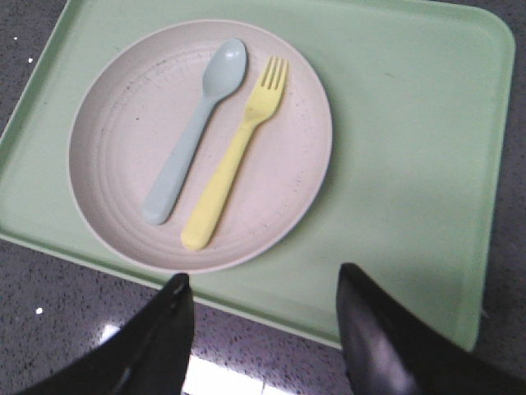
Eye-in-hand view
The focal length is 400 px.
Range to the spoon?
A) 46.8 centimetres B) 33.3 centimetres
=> B
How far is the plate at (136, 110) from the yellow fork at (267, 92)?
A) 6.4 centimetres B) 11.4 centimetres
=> B
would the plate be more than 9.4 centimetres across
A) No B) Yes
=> B
